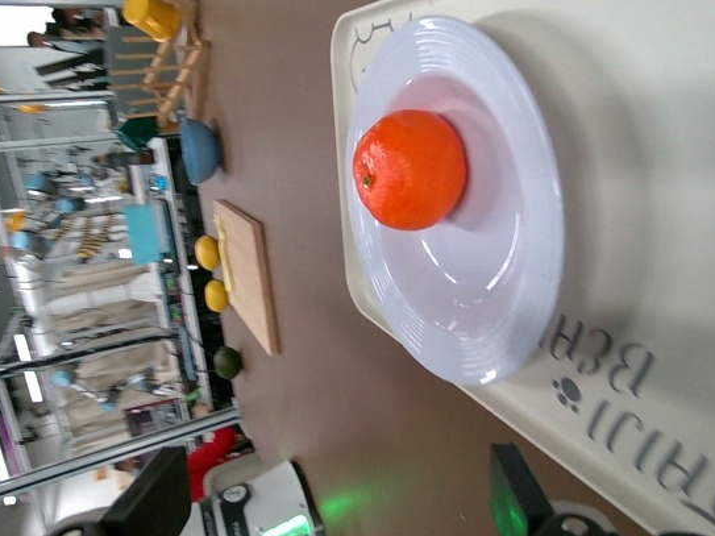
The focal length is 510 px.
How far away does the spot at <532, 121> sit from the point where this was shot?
8.9 inches
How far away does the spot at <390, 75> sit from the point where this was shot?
13.5 inches
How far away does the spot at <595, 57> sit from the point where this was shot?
8.9 inches
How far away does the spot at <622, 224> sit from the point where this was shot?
9.1 inches
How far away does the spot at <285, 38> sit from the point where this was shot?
22.8 inches
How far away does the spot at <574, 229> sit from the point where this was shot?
10.2 inches
